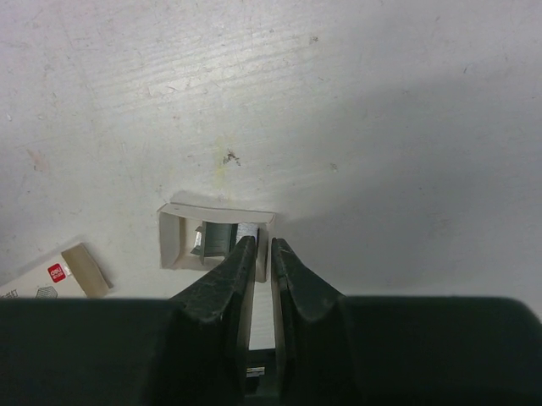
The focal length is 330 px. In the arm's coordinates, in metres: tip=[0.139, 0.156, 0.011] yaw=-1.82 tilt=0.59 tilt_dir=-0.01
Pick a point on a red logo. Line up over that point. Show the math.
Red logo: at (57, 274)
Going straight down, the gripper lands at: (265, 237)
Offset right in the image ≈ -0.103 m
Offset up in the image ≈ -0.022 m
Image right, in the arm's axes = (cos(yaw), sin(yaw)) = (cos(-1.82), sin(-1.82)) = (-0.247, -0.969)
Image up, in the arm's axes = (-sin(yaw), cos(yaw)) = (0.969, -0.247)
Move = offset right · image right + offset up · image up = -0.103 · (-0.247, -0.969) + (-0.022) · (0.969, -0.247) = (0.004, 0.105) m
New position = tip + move = (0.139, 0.156) + (0.004, 0.105) = (0.143, 0.261) m
Distance to move = √(0.004² + 0.105²) = 0.105 m
Lined up already (within 0.02 m)? 0.105 ≥ 0.02, so no
